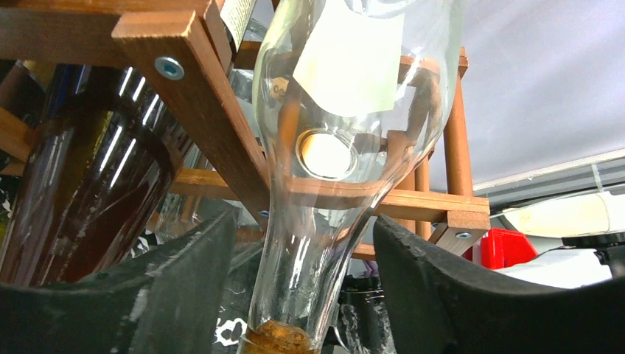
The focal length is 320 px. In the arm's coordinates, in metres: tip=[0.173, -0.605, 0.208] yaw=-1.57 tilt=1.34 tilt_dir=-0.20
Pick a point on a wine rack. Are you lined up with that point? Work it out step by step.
Wine rack: pixel (118, 33)
Going straight down, the gripper lands at: (301, 218)
Error right in the picture ≈ -0.090 m
Error up in the picture ≈ 0.021 m
Picture right, in the arm's axes = (cos(yaw), sin(yaw)) = (cos(-1.57), sin(-1.57)) = (0.001, -1.000)
Picture up, in the arm's axes = (-sin(yaw), cos(yaw)) = (1.000, 0.001)
Move = error right × picture right + error up × picture up = -0.090 × (0.001, -1.000) + 0.021 × (1.000, 0.001) = (0.021, 0.090) m
Target = tip + move = (0.173, -0.605) + (0.021, 0.090) = (0.194, -0.515) m
Distance to move = √(0.021² + 0.090²) = 0.092 m
Lined up (within 0.02 m)? 0.092 ≥ 0.02, so no
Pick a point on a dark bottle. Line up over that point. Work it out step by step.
Dark bottle: pixel (113, 143)
Going straight down, the gripper lands at: (301, 218)
Error right in the picture ≈ -0.078 m
Error up in the picture ≈ 0.024 m
Picture right, in the arm's axes = (cos(yaw), sin(yaw)) = (cos(-1.57), sin(-1.57)) = (0.001, -1.000)
Picture up, in the arm's axes = (-sin(yaw), cos(yaw)) = (1.000, 0.001)
Move = error right × picture right + error up × picture up = -0.078 × (0.001, -1.000) + 0.024 × (1.000, 0.001) = (0.024, 0.078) m
Target = tip + move = (0.173, -0.605) + (0.024, 0.078) = (0.197, -0.527) m
Distance to move = √(0.024² + 0.078²) = 0.082 m
Lined up before moving (within 0.02 m)? 0.082 ≥ 0.02, so no
